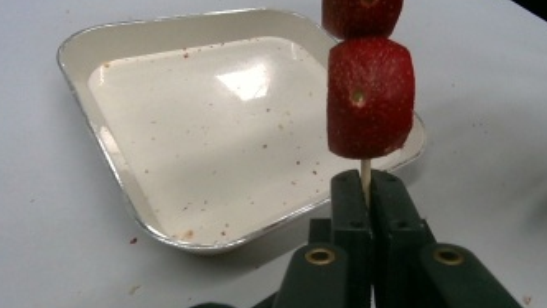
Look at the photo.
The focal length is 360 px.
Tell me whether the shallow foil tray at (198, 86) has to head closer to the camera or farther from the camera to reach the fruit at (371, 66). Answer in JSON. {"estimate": "closer"}
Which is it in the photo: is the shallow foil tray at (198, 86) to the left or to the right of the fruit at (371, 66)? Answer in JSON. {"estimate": "left"}
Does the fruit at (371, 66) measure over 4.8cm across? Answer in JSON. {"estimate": false}
